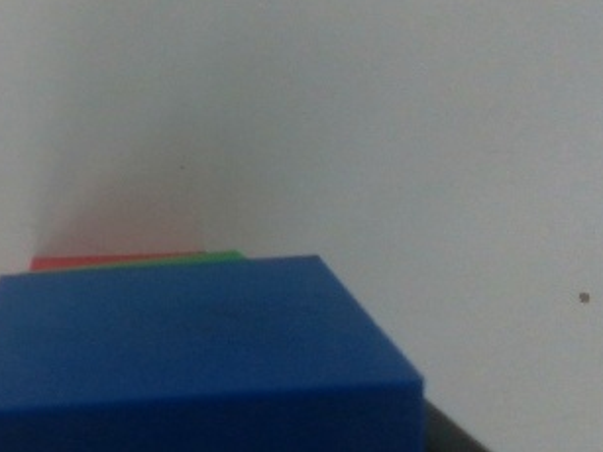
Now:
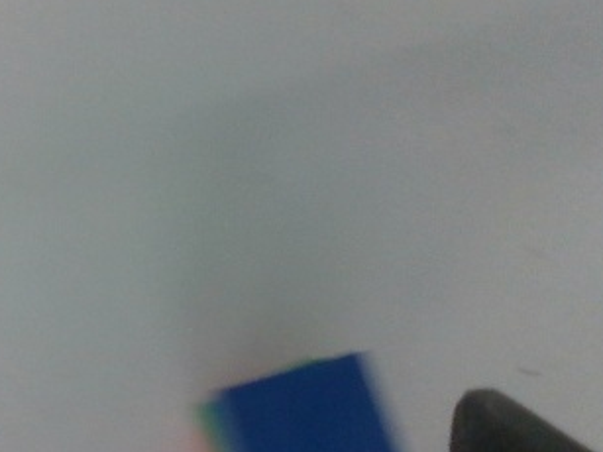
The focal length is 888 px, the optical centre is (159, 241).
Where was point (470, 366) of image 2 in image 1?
[517, 270]
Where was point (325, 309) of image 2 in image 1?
[325, 122]
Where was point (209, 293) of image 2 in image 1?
[141, 43]
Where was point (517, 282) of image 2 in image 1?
out of view
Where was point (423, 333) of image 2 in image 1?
[466, 200]
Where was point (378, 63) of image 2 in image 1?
out of view
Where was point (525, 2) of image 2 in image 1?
out of view
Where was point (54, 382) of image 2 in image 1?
out of view
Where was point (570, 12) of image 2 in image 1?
out of view
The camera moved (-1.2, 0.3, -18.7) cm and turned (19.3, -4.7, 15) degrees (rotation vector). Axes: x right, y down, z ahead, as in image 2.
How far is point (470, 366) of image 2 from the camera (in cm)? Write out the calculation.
Match in image 1: (517, 270)
Lens distortion: small
Without the rotation = (517, 270) rotated by (-19.3, 4.7, -15) degrees = (662, 472)
Parallax in x = 662 − 470 = 192 px
Pixels from centre = 662 − 159 = 503 px
Depth = (focal length × move right − pixels from centre × move ahead) / parallax = (888 × (-1.2) − 503 × (-18.7)) / 192 = (-1065.6 − (-9406.1)) / 192 = 8340.5 / 192 = 43.4 cm
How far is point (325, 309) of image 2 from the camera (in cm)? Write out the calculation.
Match in image 1: (325, 122)
Lens distortion: small
Without the rotation = (325, 122) rotated by (-19.3, 4.7, -15) degrees = (404, 371)
Parallax in x = 404 − 325 = 79 px
Pixels from centre = 404 − 159 = 245 px
Depth = (focal length × move right − pixels from centre × move ahead) / parallax = (888 × (-1.2) − 245 × (-18.7)) / 79 = (-1065.6 − (-4581.5)) / 79 = 3515.9 / 79 = 44.5 cm
